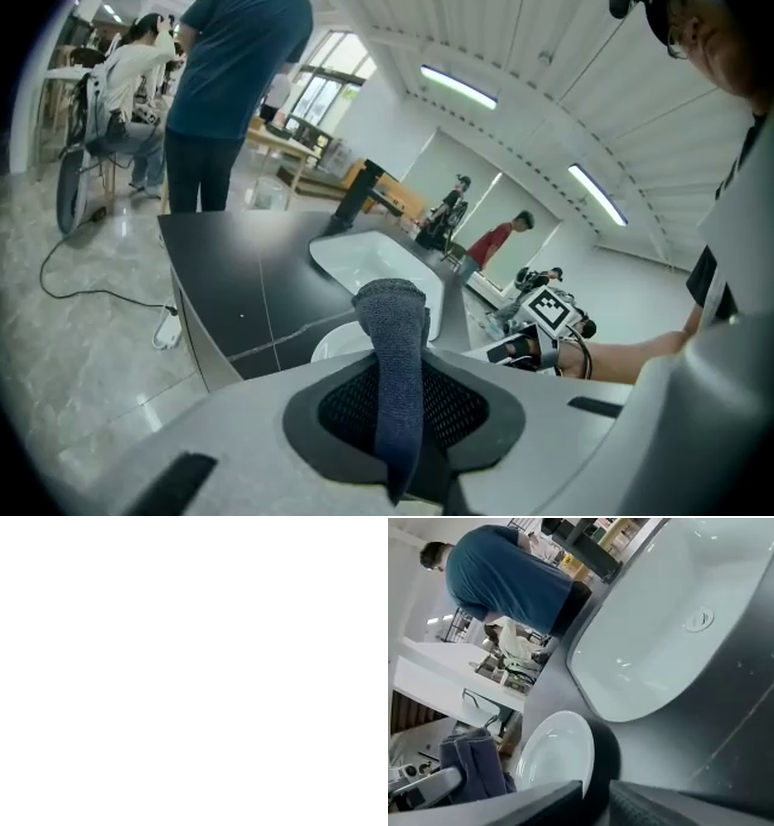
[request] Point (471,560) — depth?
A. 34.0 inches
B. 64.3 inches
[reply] A
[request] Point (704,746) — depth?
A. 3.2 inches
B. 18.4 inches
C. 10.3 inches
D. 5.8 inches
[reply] A
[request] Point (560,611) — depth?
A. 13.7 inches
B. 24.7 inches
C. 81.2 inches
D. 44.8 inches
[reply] D
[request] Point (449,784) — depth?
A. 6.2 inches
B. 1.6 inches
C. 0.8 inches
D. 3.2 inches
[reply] A
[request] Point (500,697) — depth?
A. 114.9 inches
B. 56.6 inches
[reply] A
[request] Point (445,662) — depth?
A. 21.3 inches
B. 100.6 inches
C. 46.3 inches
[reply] B
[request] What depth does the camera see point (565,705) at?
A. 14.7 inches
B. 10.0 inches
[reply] B
